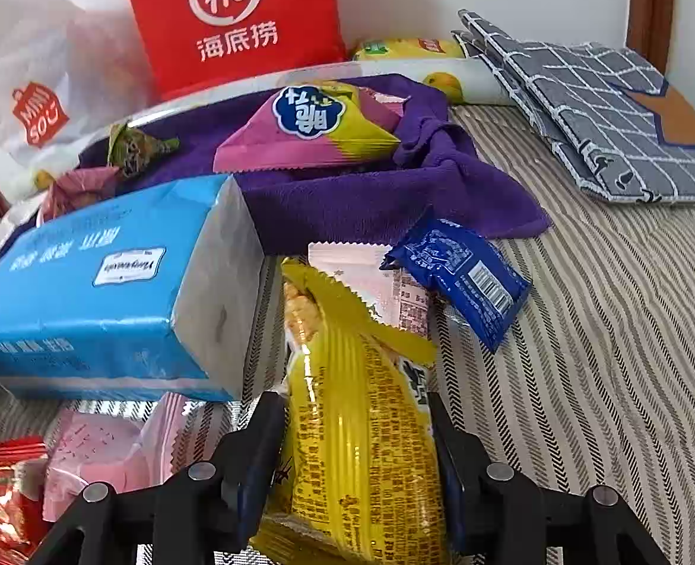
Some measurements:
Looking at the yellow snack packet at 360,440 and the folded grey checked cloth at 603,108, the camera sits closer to the yellow snack packet.
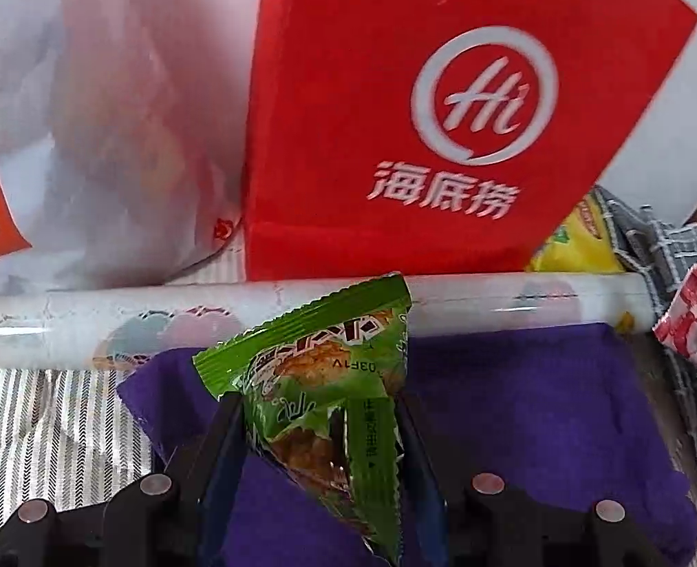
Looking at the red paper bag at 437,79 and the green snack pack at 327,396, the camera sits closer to the green snack pack.
